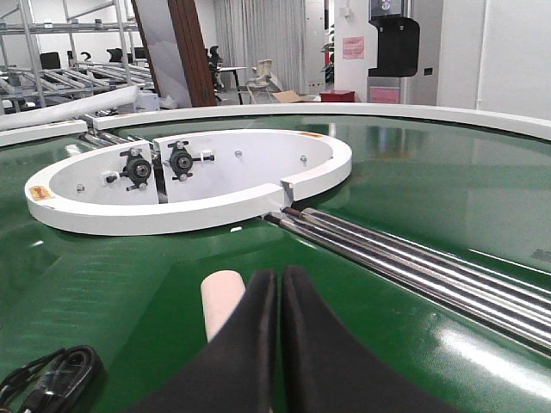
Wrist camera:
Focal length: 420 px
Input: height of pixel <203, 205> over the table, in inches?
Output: 1.5
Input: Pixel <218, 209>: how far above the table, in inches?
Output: 1.2
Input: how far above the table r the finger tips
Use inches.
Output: 7.4
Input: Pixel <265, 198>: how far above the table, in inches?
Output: 1.2
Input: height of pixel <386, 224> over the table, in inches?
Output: 0.0
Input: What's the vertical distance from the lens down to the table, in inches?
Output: 10.1
